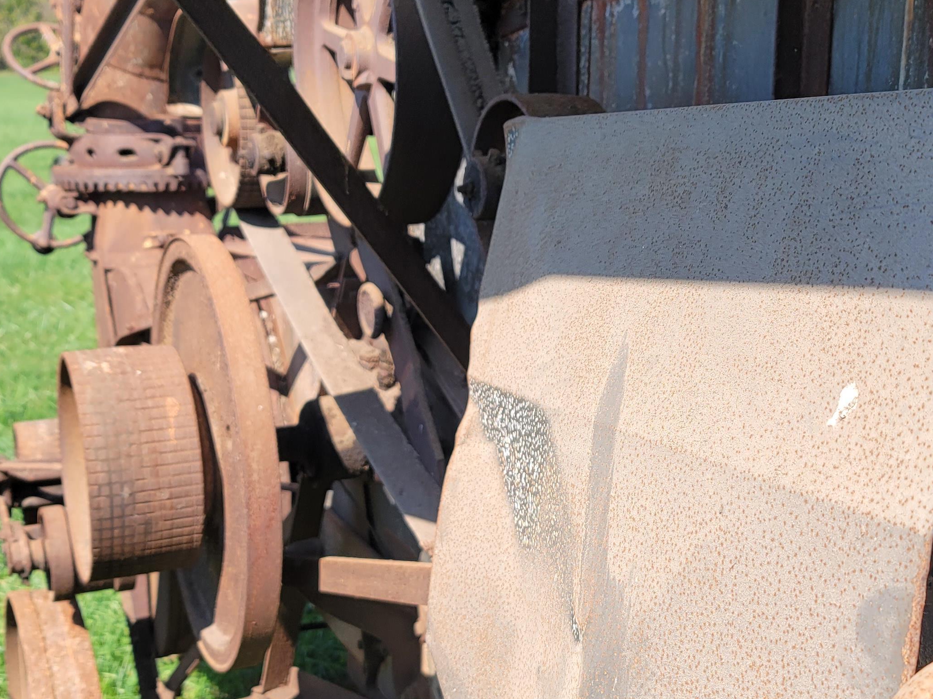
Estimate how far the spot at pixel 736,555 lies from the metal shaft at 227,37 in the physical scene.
roughly 89 centimeters
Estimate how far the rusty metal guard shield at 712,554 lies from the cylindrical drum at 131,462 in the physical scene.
roughly 98 centimeters
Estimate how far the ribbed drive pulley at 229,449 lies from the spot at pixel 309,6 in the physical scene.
roughly 93 centimeters
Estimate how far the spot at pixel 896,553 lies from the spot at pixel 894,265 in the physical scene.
roughly 19 centimeters
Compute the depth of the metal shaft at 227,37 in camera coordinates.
Maybe 153 centimeters.
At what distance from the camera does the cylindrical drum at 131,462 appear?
I'd say 173 centimeters.
